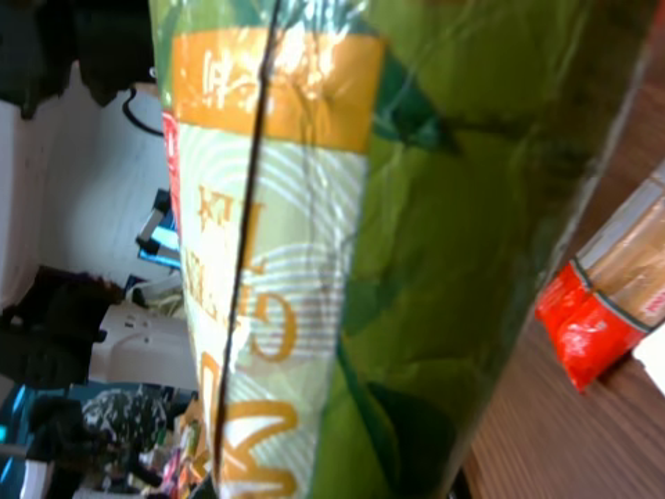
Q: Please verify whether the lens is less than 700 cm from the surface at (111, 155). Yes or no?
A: Yes
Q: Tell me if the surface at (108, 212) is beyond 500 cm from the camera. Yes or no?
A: No
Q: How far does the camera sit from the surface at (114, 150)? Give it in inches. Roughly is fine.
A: Around 111 in
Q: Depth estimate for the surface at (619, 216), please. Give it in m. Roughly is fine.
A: Around 0.35 m
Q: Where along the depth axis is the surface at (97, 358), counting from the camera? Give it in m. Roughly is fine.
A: Around 0.37 m
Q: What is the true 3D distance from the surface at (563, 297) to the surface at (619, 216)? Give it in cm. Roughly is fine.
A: Around 7 cm
